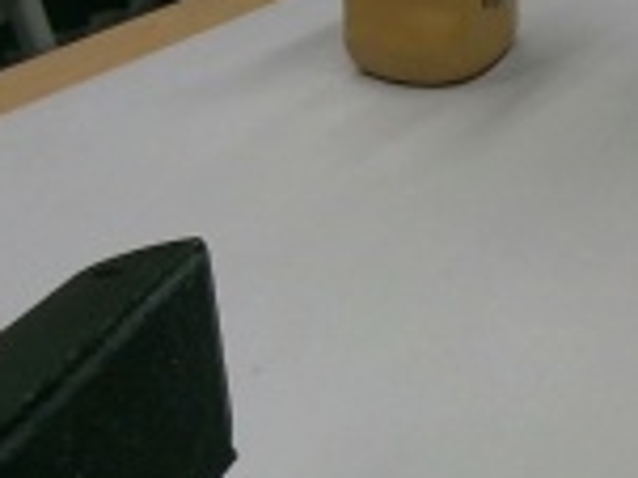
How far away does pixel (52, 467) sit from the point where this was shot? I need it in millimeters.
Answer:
About 74 millimeters
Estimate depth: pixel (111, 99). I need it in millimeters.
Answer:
About 438 millimeters
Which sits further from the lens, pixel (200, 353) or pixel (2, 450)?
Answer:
Pixel (200, 353)
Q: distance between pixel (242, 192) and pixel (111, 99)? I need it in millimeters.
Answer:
About 113 millimeters
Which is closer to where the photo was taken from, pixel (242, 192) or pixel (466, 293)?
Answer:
Pixel (466, 293)
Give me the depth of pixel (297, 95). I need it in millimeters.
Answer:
About 418 millimeters
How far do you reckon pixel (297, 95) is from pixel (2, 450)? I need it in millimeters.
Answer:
About 357 millimeters
